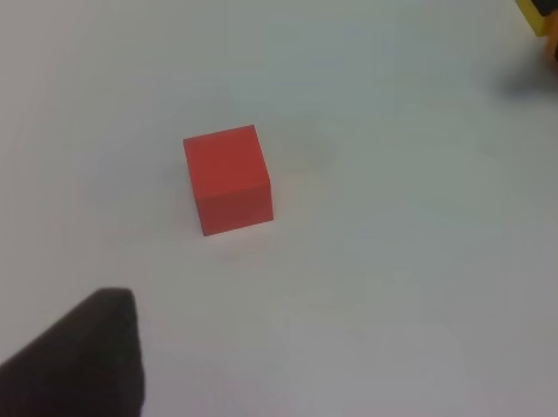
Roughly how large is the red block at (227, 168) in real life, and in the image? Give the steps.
Real size ~ 5.4 cm
Edge pixels: (219, 132), (240, 227)
Apparent size = sqrt((240 - 219)**2 + (227 - 132)**2) = 97 px
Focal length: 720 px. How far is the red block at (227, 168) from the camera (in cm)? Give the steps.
Distance = focal length * real size / apparent size = 720 * 5.4 / 97 = 40.1 cm
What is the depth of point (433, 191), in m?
0.43
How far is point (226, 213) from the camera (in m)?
0.39
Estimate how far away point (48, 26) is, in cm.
49.6
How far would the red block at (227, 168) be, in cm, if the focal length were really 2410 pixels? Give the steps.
Distance = focal length * real size / apparent size = 2410 * 5.4 / 97 = 134.2 cm
